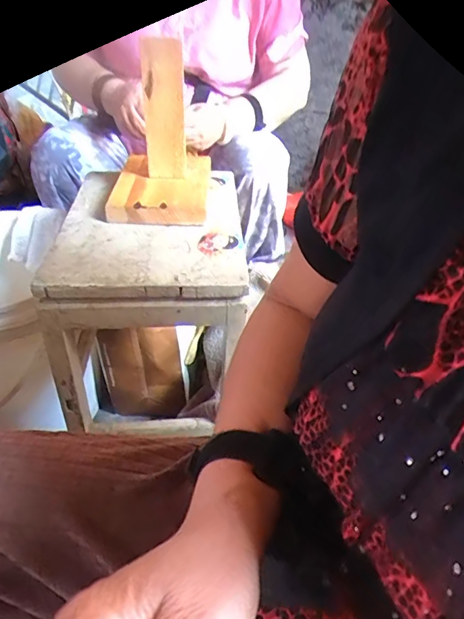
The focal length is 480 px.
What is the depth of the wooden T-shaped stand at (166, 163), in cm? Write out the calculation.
Edges: (175, 37), (153, 224)
Real size ≈ 26.4 cm
Size in pixels = √((175 - 153)² + (224 - 37)²) = 188 px
Depth = focal length × real size / size in pixels = 480 × 26.4 / 188 = 67.4 cm
